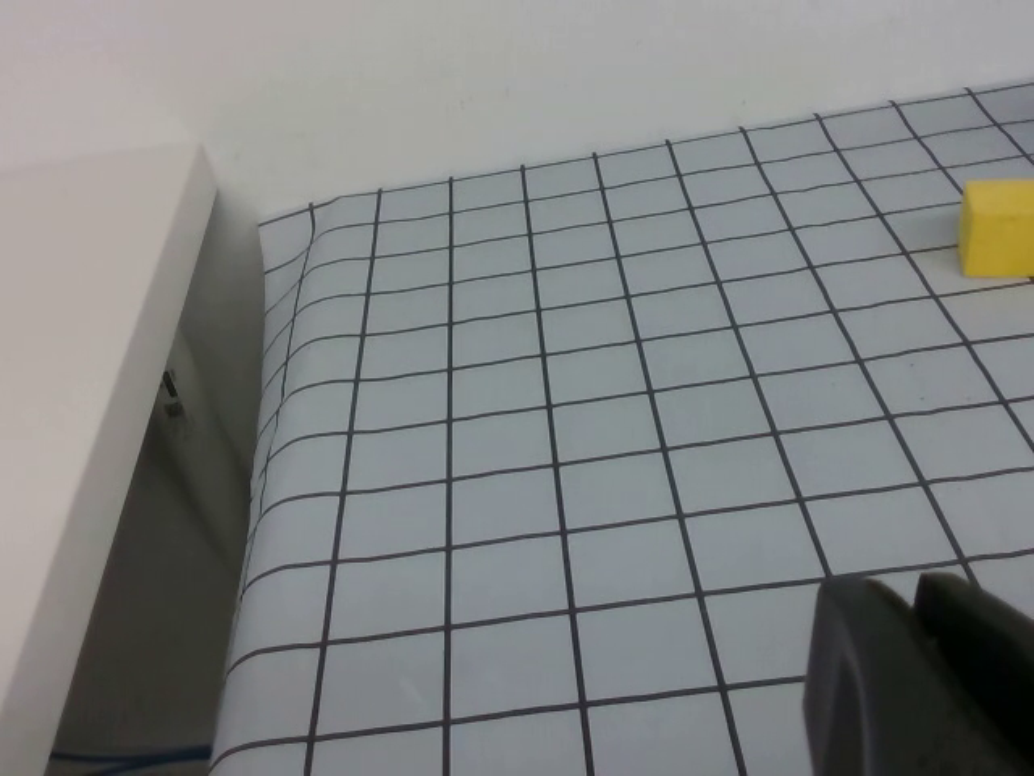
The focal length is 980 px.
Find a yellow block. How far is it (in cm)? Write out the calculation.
Location: (997, 227)
Endpoints: (996, 180), (996, 277)
Size in the image = 277 - 180 = 97 px
Physical size ≈ 5.4 cm
Distance = focal length * physical size / size in the image = 980 * 5.4 / 97 = 54.6 cm
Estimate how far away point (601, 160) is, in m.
0.75
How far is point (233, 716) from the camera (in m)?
0.40
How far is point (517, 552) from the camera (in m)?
0.45
